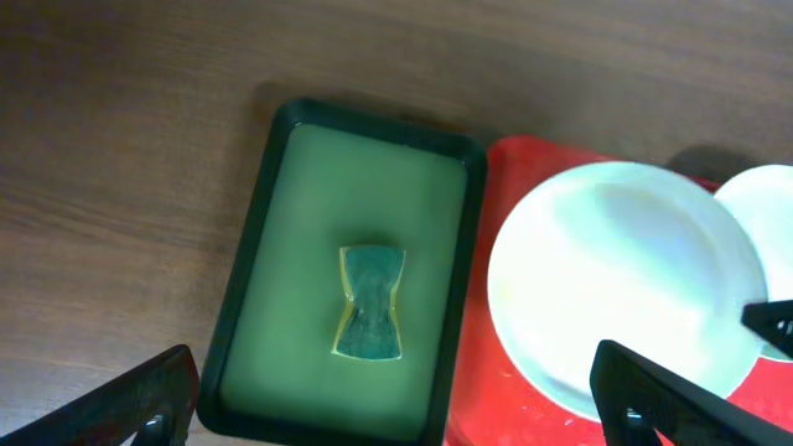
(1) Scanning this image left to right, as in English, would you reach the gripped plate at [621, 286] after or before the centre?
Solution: after
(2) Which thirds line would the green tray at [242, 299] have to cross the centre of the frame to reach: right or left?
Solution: right
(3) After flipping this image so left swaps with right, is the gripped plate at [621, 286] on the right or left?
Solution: left
